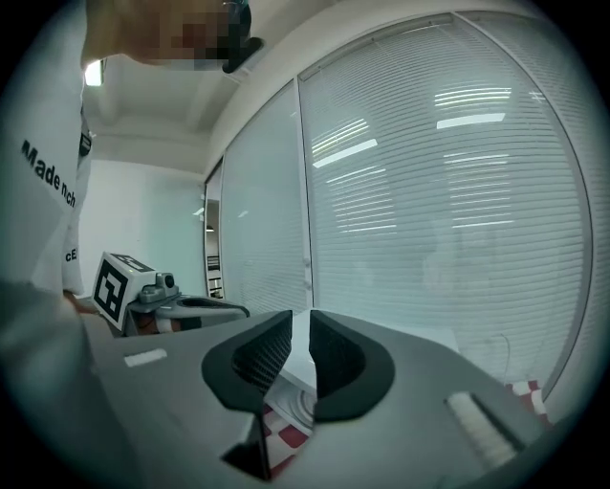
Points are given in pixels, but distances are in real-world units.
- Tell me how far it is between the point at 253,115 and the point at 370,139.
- About 1319 mm.
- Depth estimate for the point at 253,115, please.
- 1102 mm from the camera.
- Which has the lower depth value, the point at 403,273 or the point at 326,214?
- The point at 403,273, it seems.
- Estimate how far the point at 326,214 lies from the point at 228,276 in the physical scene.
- They're about 1276 mm apart.
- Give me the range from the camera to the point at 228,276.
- Its depth is about 1399 mm.
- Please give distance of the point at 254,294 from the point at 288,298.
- Straight line: 387 mm.
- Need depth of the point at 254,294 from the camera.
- Around 1013 mm.
